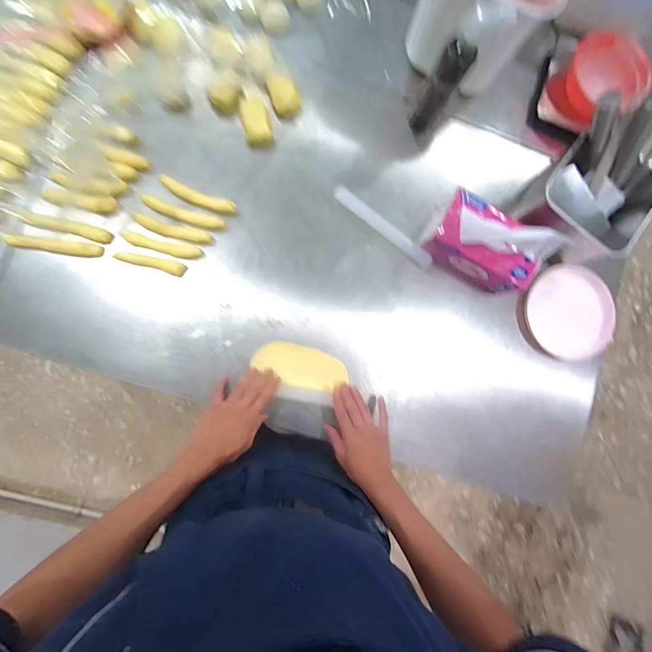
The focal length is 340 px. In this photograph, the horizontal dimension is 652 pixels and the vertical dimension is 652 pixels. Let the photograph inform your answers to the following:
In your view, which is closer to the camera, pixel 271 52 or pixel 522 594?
pixel 271 52

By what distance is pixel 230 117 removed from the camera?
61.7 centimetres

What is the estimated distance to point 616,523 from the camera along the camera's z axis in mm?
1458

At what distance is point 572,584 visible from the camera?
1.394 m

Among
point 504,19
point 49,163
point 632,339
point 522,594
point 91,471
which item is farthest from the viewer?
point 632,339

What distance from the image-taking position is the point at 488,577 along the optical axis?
1342 millimetres

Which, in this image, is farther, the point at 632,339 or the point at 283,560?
the point at 632,339

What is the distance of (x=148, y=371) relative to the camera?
581 millimetres

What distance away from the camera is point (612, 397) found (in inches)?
58.42

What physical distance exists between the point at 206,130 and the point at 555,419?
0.853 metres

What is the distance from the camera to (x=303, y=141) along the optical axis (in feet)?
2.081

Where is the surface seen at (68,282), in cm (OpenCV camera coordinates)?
(-44.1, -7.4, 57.9)

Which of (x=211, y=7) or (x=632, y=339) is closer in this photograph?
(x=211, y=7)

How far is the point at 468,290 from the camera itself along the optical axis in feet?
2.158

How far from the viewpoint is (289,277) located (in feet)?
2.038

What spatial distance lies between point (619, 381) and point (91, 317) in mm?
1911

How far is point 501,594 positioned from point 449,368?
130.1cm

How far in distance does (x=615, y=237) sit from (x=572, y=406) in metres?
0.326

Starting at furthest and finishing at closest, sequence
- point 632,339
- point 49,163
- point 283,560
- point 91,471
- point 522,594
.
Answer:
point 632,339 → point 522,594 → point 91,471 → point 49,163 → point 283,560

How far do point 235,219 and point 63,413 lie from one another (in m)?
1.122

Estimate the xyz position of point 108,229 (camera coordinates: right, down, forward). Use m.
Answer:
(-0.373, -0.165, 0.581)

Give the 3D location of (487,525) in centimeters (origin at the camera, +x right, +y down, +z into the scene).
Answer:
(65.5, 81.1, 137.6)

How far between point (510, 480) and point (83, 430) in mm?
1358
